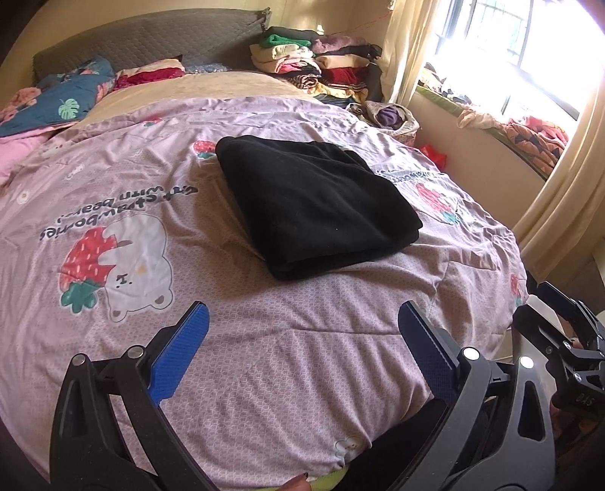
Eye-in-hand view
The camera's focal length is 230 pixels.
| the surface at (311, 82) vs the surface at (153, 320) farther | the surface at (311, 82) |
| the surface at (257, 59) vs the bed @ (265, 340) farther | the surface at (257, 59) |
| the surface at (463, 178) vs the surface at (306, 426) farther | the surface at (463, 178) |
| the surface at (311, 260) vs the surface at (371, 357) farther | the surface at (311, 260) |
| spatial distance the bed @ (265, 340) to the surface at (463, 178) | 181.3 cm |
